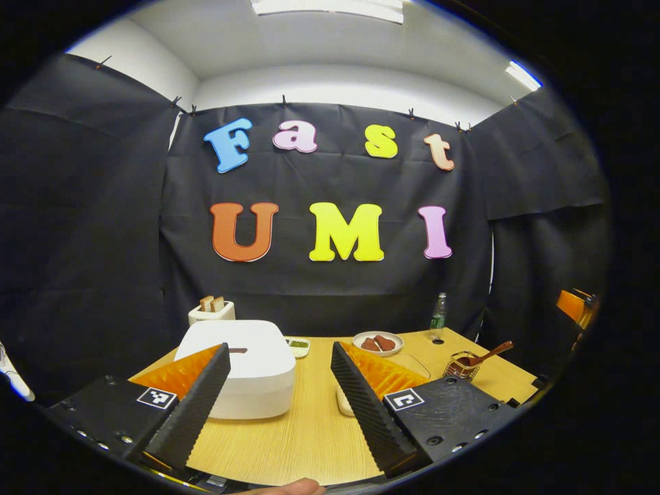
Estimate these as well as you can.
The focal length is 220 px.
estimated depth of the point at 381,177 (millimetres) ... 1014
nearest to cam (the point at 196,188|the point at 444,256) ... point at 196,188
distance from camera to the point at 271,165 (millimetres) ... 945
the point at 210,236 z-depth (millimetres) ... 873
